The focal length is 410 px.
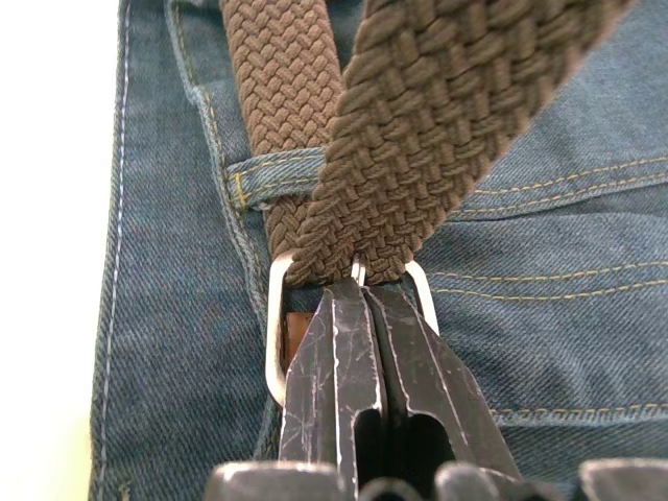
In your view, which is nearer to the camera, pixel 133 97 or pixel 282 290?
pixel 282 290

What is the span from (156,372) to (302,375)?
5.1 cm

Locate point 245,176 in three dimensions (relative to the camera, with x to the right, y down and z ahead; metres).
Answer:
(-0.024, -0.020, 0.109)

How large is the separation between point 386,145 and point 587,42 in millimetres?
29

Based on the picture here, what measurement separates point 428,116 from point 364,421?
0.045 m

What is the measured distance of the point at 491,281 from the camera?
0.360ft

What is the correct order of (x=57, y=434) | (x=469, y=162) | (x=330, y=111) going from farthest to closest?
1. (x=330, y=111)
2. (x=57, y=434)
3. (x=469, y=162)

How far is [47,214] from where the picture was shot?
110 millimetres

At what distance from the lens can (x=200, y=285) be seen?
0.349 ft

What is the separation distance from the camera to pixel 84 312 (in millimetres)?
101

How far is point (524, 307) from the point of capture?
0.107m

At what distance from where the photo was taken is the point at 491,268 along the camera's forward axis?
0.111m

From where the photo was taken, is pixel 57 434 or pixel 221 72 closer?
pixel 57 434

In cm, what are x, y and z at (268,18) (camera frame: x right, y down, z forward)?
(-1.9, -6.8, 11.9)

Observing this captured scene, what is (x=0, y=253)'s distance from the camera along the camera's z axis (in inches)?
4.14

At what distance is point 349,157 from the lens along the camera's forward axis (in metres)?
0.067

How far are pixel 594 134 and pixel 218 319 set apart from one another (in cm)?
13.5

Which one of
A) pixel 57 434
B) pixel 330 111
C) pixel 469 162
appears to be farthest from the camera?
pixel 330 111

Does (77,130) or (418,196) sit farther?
(77,130)

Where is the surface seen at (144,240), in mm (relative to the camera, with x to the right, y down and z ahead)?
(-51, -3, 110)

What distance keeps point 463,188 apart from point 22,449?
0.355ft

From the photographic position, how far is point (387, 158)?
6.6 centimetres

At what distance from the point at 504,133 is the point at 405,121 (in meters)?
0.016
